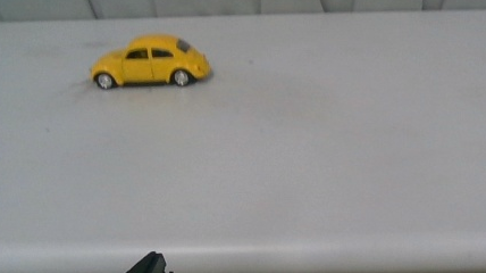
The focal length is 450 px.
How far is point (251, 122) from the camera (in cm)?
40.8
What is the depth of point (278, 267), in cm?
26.4
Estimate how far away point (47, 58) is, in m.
0.550
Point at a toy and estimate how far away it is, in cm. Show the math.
Position in the image: (154, 57)
Edge pixels: (96, 63), (206, 58)
Apparent size = sqrt((206 - 96)**2 + (63 - 58)**2) = 110 px
Real size ~ 11.1 cm
Depth = focal length * real size / apparent size = 450 * 11.1 / 110 = 45.4 cm
